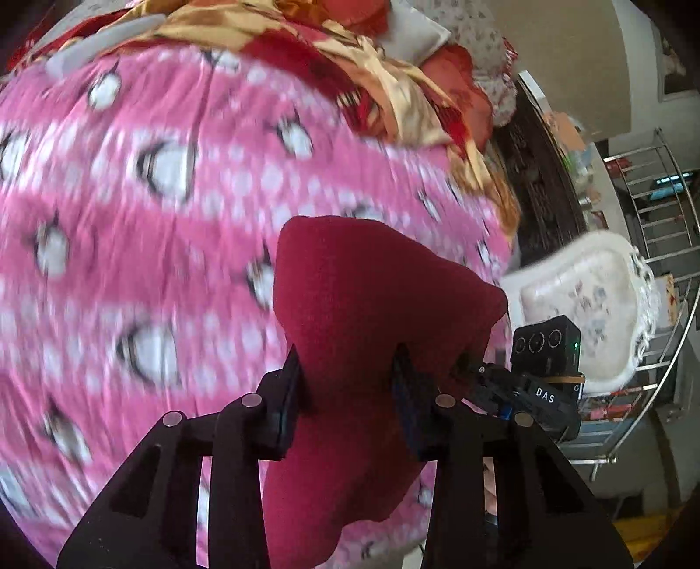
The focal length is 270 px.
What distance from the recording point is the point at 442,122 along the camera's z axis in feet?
1.177

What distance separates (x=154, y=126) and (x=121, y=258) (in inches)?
3.79

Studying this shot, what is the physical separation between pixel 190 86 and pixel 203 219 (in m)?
0.114

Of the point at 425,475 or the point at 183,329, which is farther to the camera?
the point at 425,475

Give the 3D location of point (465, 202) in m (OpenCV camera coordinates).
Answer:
(0.194, -0.139, 0.395)

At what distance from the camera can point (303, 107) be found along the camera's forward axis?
0.690 ft

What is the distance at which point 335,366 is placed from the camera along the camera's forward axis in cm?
9.8

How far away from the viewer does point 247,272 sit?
7.82 inches

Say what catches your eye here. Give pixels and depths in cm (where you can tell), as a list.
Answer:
- pink penguin-print bedspread [153,219]: 14.7 cm
- dark red fleece garment [350,307]

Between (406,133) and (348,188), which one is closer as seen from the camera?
(348,188)

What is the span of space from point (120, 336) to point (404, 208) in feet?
0.942

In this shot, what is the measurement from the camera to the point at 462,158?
39.5 cm

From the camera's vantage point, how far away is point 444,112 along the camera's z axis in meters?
0.348

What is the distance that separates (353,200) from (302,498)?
231 millimetres

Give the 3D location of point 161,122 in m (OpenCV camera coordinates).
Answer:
(-0.133, -0.118, 0.132)

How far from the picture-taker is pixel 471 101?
63.3 centimetres

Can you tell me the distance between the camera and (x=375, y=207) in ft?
0.837

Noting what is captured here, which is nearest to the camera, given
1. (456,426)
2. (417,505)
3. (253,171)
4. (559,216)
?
(456,426)
